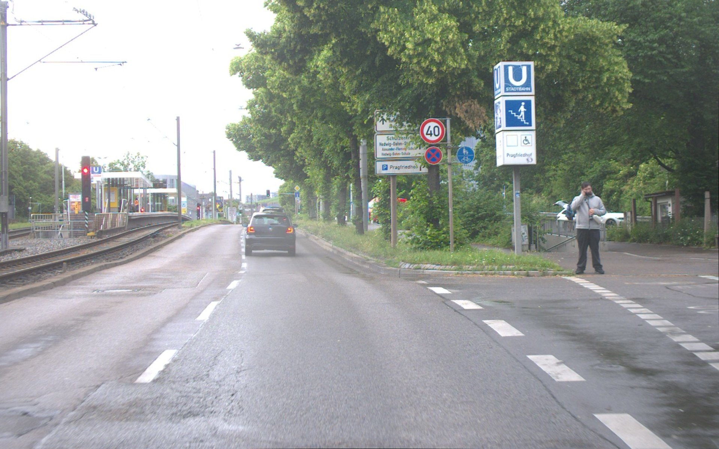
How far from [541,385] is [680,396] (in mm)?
1159

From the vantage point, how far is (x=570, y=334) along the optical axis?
13.6m

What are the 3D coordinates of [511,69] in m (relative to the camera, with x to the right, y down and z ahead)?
(3.22, -3.11, 26.73)

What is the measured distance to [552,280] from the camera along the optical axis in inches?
904

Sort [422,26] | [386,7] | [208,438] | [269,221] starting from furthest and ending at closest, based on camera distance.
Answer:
[269,221], [386,7], [422,26], [208,438]

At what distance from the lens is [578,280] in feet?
75.3

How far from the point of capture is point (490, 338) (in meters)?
13.6

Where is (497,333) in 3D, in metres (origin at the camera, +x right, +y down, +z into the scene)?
(1.52, 1.23, 13.94)

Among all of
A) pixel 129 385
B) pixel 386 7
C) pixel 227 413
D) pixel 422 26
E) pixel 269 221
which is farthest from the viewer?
pixel 269 221

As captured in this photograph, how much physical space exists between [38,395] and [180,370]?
167 centimetres

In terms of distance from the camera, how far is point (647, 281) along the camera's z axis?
22.1 meters

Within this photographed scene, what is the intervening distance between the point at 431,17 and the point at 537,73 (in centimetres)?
392

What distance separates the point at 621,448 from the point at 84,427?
3422mm

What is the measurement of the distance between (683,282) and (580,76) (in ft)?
34.3

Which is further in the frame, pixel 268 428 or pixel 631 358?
pixel 631 358

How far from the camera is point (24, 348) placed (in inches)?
502

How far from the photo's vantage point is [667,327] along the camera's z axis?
1424cm

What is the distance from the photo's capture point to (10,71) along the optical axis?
132 ft

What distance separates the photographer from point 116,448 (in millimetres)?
7750

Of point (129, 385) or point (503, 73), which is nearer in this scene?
point (129, 385)

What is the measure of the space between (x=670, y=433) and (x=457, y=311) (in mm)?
8216

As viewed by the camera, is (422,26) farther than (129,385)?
Yes

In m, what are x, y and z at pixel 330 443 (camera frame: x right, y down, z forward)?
(-0.16, 1.38, 7.96)
